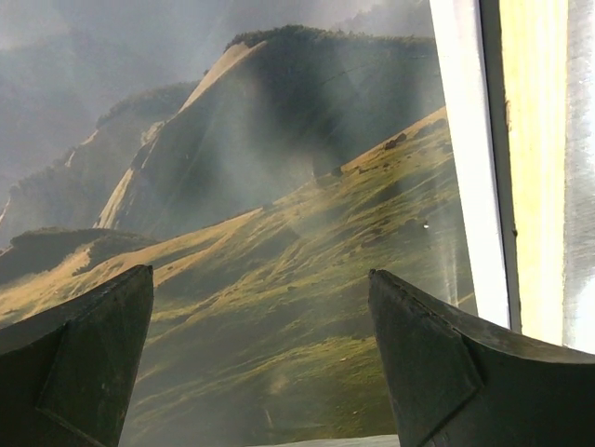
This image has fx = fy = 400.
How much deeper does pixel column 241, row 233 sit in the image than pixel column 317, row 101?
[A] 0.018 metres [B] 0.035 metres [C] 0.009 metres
B
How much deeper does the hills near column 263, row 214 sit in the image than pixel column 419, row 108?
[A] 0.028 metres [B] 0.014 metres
A
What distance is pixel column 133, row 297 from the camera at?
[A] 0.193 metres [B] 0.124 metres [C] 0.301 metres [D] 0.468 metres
B
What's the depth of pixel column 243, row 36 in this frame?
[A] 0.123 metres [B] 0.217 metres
A
